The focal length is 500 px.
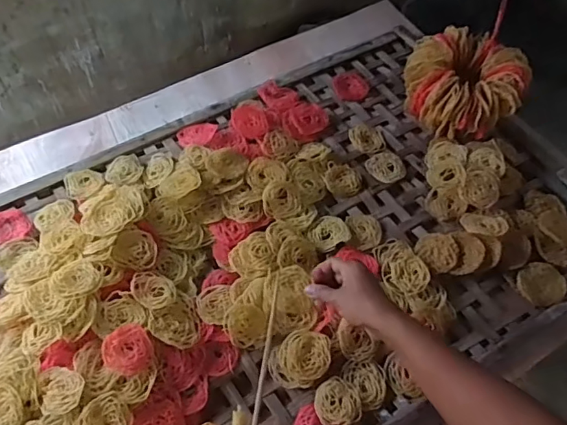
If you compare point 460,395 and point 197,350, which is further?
point 197,350

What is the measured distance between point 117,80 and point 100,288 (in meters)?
0.924

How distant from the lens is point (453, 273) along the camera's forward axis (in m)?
0.748

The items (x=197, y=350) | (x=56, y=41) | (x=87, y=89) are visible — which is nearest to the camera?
(x=197, y=350)

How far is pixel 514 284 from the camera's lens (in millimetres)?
739

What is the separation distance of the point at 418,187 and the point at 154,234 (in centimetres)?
43.8

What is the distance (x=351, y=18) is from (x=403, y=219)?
50.4cm

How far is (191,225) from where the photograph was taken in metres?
0.773

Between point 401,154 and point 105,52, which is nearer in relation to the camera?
point 401,154

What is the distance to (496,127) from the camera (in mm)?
925

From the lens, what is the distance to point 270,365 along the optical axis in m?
0.682

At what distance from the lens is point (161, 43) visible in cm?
144.4

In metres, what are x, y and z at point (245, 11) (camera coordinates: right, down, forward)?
(-0.116, -0.602, 1.549)

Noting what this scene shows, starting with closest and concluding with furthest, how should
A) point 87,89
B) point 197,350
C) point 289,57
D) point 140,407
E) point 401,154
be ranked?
point 140,407 < point 197,350 < point 401,154 < point 289,57 < point 87,89

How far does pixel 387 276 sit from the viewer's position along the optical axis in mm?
744

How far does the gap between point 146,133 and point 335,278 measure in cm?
45.9

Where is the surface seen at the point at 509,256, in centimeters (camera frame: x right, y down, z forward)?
(33.9, 6.7, 75.1)

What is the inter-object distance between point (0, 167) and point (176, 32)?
77.1 centimetres

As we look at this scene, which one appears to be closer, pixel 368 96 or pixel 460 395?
pixel 460 395

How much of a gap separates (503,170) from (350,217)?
26.5cm

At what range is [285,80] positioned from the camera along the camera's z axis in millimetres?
958

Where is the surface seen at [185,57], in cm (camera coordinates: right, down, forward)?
(-29.4, -46.0, 152.0)

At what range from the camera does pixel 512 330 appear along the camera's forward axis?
2.343 feet
